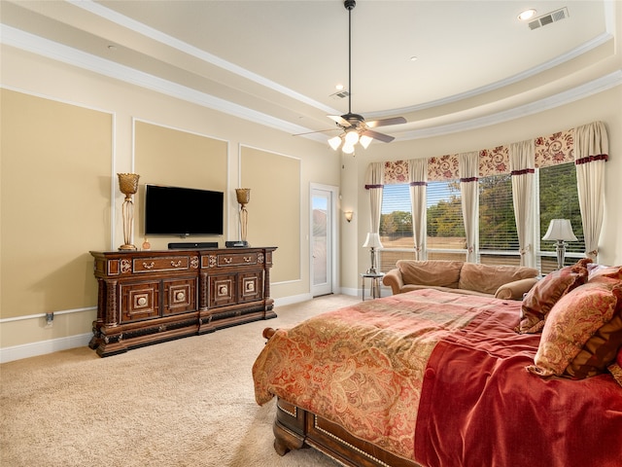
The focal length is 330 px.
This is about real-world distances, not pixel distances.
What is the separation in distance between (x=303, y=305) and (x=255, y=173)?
98.1 inches

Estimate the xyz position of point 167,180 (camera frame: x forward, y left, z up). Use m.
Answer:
(4.56, 1.97, 0.73)

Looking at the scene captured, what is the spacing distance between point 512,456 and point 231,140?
201 inches

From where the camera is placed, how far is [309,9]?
326 cm

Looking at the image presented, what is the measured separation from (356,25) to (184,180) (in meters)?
2.97

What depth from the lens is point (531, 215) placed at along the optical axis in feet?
17.1

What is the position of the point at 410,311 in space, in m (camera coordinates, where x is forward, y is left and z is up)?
(2.48, -0.75, -0.59)

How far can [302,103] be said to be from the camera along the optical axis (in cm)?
540

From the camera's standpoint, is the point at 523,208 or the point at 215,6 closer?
the point at 215,6

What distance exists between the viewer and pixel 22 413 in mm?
2400

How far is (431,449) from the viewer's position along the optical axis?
1376mm

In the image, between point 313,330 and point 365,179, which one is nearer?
point 313,330

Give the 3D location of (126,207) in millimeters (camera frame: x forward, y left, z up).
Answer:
(4121, 2292, 321)

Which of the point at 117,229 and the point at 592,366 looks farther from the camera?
the point at 117,229

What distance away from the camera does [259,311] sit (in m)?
5.09

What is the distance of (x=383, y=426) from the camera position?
4.96 feet

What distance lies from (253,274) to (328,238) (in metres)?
2.59

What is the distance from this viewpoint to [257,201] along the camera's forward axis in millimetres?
5652

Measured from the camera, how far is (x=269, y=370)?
6.78 feet

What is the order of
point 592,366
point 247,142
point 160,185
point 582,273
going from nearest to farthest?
1. point 592,366
2. point 582,273
3. point 160,185
4. point 247,142

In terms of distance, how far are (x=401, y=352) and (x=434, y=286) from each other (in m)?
4.01

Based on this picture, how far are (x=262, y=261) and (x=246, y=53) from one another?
285cm

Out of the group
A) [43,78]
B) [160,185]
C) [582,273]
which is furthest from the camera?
[160,185]
